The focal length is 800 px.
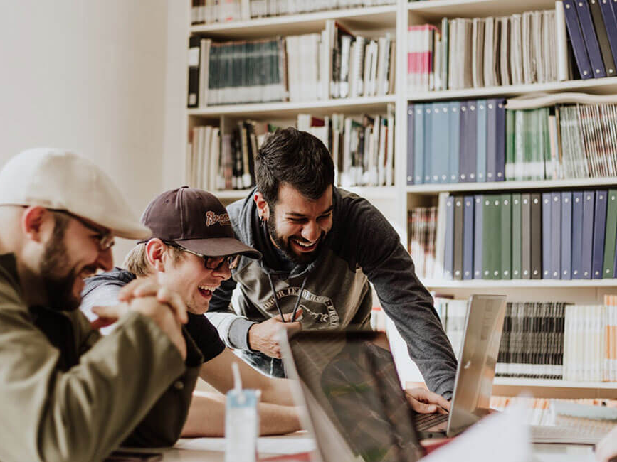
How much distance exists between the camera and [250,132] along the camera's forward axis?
3.70 m

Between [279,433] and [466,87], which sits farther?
[466,87]

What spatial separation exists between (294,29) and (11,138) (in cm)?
145

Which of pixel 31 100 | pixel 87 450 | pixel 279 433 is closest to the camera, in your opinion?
pixel 87 450

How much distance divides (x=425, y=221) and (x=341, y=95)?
68 cm

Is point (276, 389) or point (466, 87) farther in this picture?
point (466, 87)

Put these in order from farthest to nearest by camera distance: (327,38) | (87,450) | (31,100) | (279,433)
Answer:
(327,38) > (31,100) > (279,433) > (87,450)

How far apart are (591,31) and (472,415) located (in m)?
2.08

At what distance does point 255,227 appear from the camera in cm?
232

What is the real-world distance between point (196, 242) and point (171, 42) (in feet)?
7.50

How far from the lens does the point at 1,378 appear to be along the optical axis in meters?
0.98

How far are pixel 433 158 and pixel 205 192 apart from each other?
159cm

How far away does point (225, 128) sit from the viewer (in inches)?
149

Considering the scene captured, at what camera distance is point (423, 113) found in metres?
3.39

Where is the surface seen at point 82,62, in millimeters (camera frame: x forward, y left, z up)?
(3308, 943, 705)

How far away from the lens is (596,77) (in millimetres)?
3172

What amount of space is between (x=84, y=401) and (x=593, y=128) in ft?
8.78

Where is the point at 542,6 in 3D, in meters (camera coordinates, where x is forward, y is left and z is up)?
(3.37, -0.98, 0.94)

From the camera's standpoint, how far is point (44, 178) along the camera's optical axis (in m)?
1.18

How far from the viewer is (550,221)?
3.21 meters

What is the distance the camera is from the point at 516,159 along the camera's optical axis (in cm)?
328

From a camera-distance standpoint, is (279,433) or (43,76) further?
(43,76)

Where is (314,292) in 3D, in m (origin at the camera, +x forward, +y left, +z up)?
(2.37, -0.02, -0.18)
